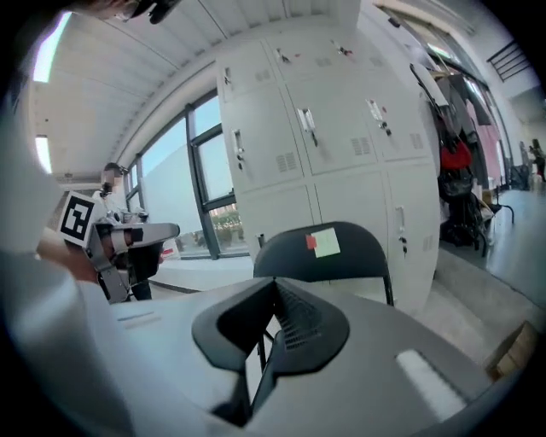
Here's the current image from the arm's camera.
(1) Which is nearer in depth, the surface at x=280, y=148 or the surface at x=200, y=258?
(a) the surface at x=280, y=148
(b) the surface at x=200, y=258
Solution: (a) the surface at x=280, y=148
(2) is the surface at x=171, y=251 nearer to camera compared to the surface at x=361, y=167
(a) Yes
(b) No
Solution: (b) No
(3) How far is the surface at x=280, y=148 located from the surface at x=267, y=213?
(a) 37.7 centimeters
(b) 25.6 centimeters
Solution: (b) 25.6 centimeters
